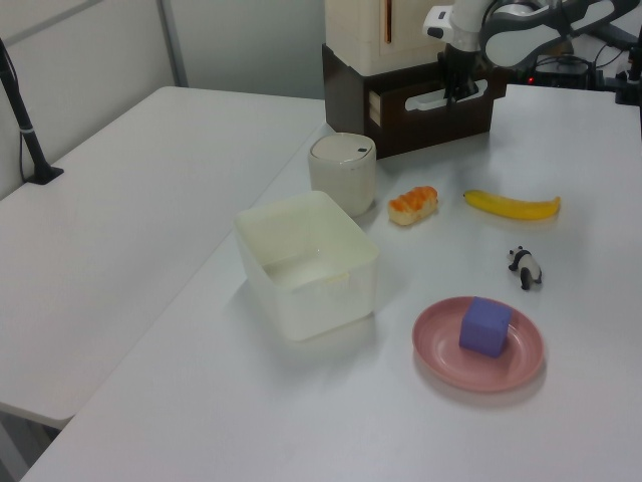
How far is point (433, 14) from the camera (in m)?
1.188
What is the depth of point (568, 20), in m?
0.956
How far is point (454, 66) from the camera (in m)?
1.220
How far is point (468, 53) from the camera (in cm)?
118.9
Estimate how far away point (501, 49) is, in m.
1.026
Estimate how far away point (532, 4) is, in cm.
102.6
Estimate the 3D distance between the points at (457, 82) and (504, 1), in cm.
23.1
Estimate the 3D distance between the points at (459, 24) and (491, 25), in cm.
11.8
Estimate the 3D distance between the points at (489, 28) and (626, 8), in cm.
21.0
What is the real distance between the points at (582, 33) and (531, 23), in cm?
8.0
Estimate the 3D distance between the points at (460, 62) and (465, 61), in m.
0.010
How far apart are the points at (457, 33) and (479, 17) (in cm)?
5.5
